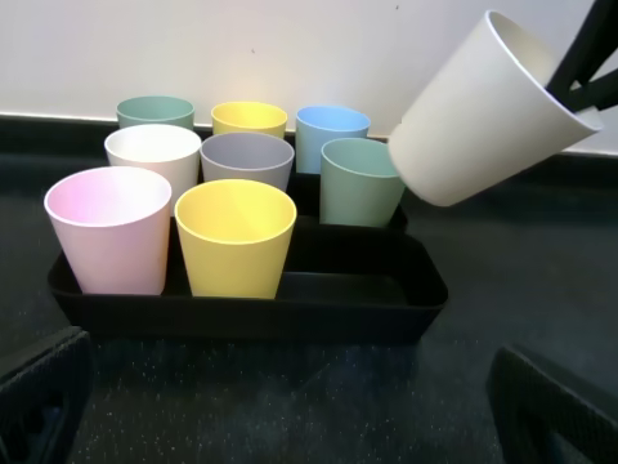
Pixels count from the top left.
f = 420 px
estimated depth of the black tray at pixel x=251, y=316:
27.7cm
farther of pixel x=354, y=312 and pixel x=376, y=88:
Pixel x=376, y=88
pixel x=7, y=384 depth (from camera):
7.0cm
3D dist pixel x=457, y=152 to the black tray at pixel x=251, y=316:
16.0cm
depth reading for pixel x=457, y=152:
22.3cm
